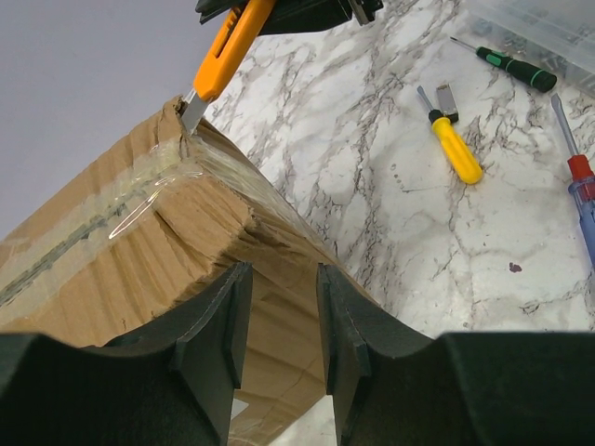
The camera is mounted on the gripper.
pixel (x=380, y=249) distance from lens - 34.6 centimetres
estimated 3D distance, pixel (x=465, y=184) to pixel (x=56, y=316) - 33.1 centimetres
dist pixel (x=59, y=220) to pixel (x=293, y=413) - 21.5 centimetres
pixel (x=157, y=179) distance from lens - 18.5 centimetres
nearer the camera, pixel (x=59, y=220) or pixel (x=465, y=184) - pixel (x=59, y=220)
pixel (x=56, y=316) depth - 16.2 centimetres
